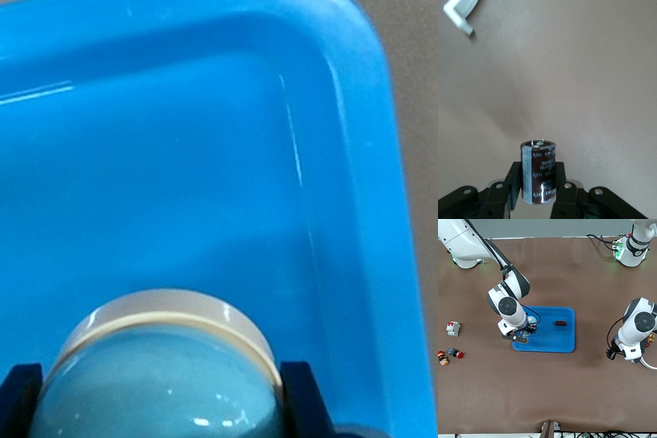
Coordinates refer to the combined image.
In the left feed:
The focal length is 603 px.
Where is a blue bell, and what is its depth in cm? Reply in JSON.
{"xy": [159, 410], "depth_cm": 11.8}
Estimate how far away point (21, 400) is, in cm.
13.7
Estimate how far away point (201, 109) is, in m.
0.18
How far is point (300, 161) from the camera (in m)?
0.18
